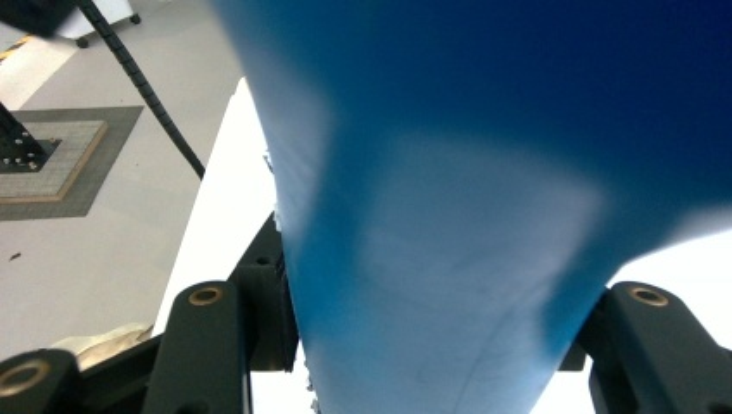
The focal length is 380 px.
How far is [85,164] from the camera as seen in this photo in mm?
1120

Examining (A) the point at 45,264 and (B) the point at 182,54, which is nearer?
(A) the point at 45,264

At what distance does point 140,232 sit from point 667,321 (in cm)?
109.4

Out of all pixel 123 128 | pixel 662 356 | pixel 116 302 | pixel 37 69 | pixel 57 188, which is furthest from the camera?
pixel 37 69

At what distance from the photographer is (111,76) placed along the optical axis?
56.13 inches

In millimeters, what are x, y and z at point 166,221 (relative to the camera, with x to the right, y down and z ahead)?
(-521, 36, 983)

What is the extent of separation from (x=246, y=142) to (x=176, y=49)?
1419mm

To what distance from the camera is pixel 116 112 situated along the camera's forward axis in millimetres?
1291

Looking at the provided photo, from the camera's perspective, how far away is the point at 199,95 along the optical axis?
1.269 m

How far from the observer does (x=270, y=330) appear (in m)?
0.078

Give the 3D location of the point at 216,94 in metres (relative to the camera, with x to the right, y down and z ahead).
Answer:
(-0.504, -0.389, 1.272)

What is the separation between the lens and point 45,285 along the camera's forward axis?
85.4 cm

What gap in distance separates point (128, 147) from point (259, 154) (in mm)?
1038

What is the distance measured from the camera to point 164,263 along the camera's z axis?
89.9 centimetres

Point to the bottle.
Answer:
(432, 259)

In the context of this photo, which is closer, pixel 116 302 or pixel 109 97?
pixel 116 302

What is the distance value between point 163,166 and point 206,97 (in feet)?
0.967

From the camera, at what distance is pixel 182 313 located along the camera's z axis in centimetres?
6.5
